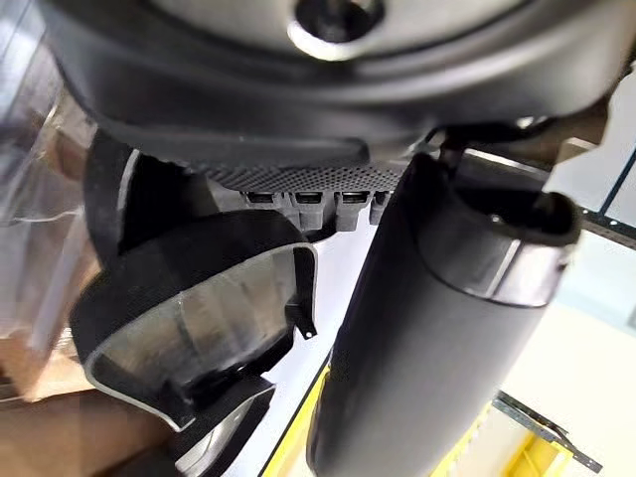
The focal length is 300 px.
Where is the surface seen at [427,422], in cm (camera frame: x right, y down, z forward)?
(2.0, 3.6, 6.4)

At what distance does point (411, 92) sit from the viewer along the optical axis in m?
0.045

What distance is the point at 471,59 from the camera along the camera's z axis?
0.041 m

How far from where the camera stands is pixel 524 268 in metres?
0.048

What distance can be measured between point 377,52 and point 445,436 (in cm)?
7.4

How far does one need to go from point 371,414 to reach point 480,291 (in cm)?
3.6

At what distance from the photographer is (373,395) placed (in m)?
0.063

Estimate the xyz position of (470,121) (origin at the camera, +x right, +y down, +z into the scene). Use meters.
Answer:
(0.022, -0.021, 0.049)

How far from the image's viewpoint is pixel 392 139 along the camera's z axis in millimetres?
53

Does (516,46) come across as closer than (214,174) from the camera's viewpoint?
Yes

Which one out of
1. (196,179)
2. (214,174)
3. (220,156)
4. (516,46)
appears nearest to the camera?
(516,46)

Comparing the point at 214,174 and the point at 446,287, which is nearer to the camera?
the point at 446,287

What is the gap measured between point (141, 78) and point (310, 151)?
0.029 metres

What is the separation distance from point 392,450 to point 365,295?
0.121 ft

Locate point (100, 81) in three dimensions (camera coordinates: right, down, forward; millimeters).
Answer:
(-37, -27, 48)

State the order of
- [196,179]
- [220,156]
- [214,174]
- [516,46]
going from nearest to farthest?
[516,46] → [220,156] → [214,174] → [196,179]

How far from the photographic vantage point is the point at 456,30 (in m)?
0.039

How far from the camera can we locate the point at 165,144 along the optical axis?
5.8cm

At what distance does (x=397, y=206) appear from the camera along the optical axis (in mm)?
56

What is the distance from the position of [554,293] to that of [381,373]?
34 mm

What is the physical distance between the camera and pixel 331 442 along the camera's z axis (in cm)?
7.5

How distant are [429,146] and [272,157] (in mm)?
30

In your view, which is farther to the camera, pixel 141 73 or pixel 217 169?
pixel 217 169
